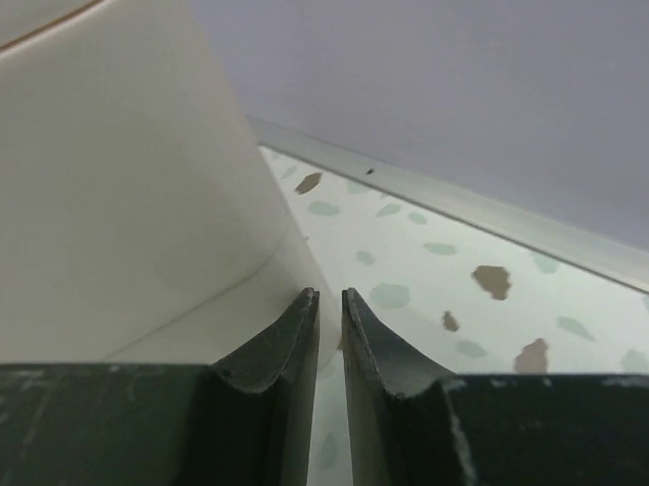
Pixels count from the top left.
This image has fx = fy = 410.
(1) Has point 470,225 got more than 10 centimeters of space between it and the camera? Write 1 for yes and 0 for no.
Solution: 1
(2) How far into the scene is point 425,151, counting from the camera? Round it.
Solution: Roughly 25 centimeters
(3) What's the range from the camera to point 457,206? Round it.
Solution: Roughly 24 centimeters
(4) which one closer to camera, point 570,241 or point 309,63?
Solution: Point 570,241
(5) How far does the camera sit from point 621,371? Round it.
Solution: Roughly 15 centimeters
